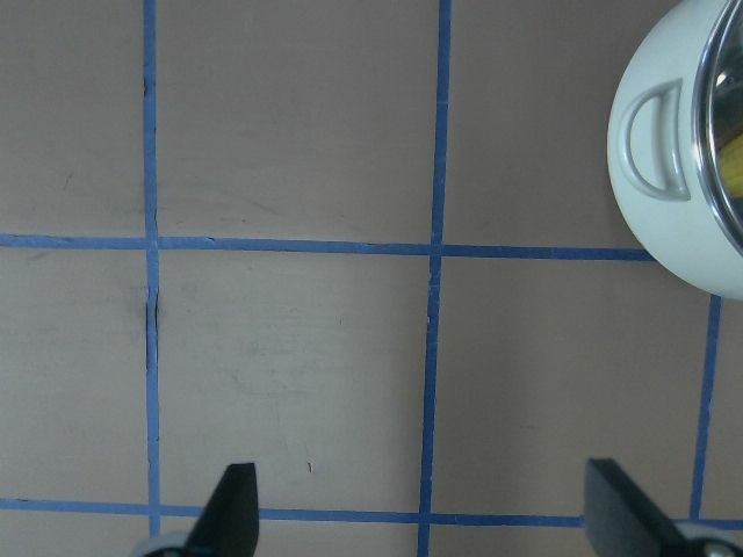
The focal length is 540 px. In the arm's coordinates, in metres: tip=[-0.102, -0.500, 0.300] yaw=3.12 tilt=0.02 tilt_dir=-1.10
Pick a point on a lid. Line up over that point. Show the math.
Lid: at (713, 124)
Going straight down, the gripper lands at: (393, 318)
Error right in the picture ~ 0.182 m
Error up in the picture ~ 0.132 m
Picture right, in the arm's axes = (cos(yaw), sin(yaw)) = (cos(3.12), sin(3.12)) = (-1.000, 0.022)
Picture up, in the arm's axes = (-sin(yaw), cos(yaw)) = (-0.022, -1.000)
Move = error right * picture right + error up * picture up = 0.182 * (-1.000, 0.022) + 0.132 * (-0.022, -1.000) = (-0.185, -0.128) m
Target = tip + move = (-0.102, -0.500) + (-0.185, -0.128) = (-0.287, -0.628) m
Length of the move = sqrt((-0.185)**2 + (-0.128)**2) = 0.225 m
Lined up before the move (within 0.02 m)? 0.225 >= 0.02, so no
